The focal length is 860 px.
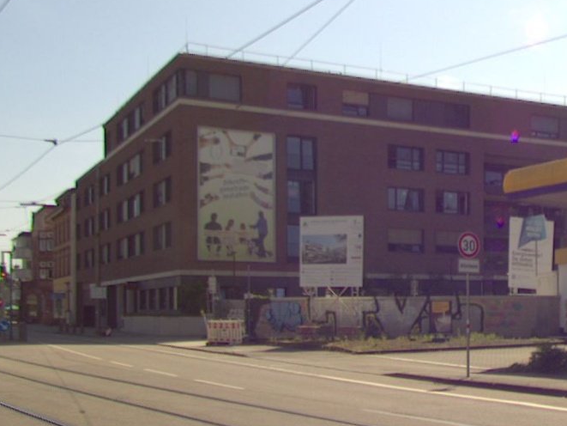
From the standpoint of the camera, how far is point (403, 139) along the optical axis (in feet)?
203

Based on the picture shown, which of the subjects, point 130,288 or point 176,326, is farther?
point 130,288

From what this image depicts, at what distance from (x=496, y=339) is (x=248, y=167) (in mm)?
29587

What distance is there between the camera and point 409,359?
28489 millimetres

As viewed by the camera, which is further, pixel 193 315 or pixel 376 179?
pixel 376 179

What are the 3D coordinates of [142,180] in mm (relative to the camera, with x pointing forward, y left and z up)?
(66869, 9865, 2133)

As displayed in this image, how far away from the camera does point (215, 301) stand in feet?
181

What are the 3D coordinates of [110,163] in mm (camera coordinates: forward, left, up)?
(77931, 14034, 3806)

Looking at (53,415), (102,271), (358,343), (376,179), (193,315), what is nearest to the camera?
(53,415)

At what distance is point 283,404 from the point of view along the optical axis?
1459cm

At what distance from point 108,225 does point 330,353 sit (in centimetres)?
5024

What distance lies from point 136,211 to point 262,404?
180ft

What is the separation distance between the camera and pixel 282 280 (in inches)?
2293

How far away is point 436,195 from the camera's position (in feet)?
204

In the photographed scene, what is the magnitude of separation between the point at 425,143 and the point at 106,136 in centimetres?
3014

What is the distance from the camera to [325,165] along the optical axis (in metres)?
59.9

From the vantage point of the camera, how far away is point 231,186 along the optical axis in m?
58.1

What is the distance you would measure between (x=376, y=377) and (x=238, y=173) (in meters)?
36.9

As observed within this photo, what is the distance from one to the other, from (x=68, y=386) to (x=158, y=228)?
42.6 metres

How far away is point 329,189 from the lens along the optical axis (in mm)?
59876

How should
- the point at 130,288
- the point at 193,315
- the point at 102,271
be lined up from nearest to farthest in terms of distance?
1. the point at 193,315
2. the point at 130,288
3. the point at 102,271

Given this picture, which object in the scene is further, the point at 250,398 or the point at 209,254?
the point at 209,254

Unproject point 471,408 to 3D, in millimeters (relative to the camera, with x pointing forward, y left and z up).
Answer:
(13232, -2956, -3015)
